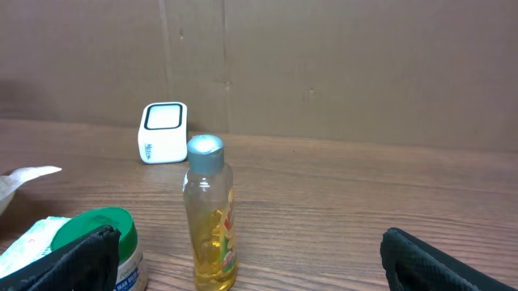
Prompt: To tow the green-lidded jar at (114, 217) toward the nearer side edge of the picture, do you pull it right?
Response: no

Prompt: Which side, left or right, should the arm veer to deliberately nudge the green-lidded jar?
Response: left

